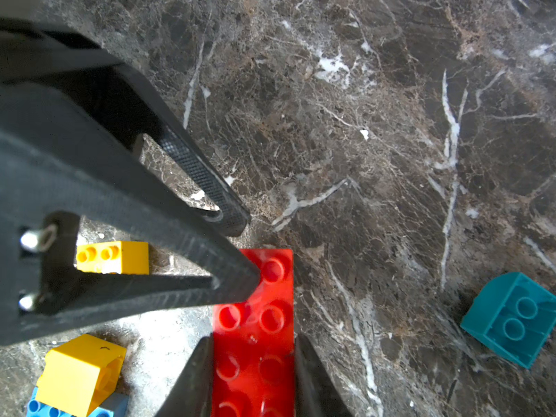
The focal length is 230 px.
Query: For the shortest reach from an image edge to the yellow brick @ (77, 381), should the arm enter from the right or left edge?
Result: left
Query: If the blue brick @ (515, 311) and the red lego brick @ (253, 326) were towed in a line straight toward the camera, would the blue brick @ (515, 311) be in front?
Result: no
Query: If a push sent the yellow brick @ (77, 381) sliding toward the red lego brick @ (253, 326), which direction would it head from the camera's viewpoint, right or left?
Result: right
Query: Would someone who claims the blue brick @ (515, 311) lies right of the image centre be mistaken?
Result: no
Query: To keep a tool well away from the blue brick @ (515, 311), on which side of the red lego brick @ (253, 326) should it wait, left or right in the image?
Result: left
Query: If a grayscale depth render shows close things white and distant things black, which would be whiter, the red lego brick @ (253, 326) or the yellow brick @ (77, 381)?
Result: the red lego brick
